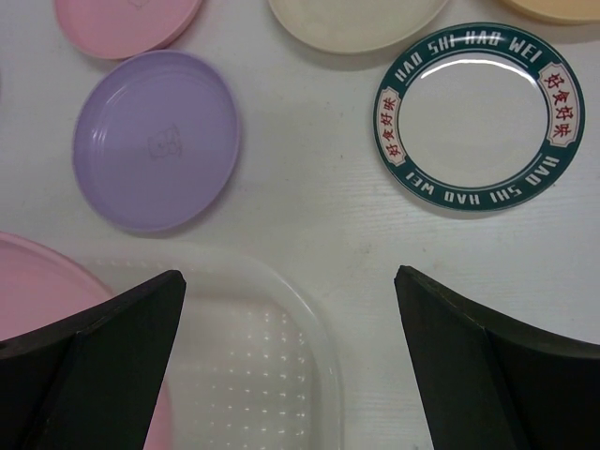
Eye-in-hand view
Let me know the depth of the purple plate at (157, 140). A rough figure will do. Don't use digits. -> Forty-one centimetres
Measure the sideways offset of the purple plate from the jaws. A rough figure will do. Don't use digits. -> Left: sixteen centimetres
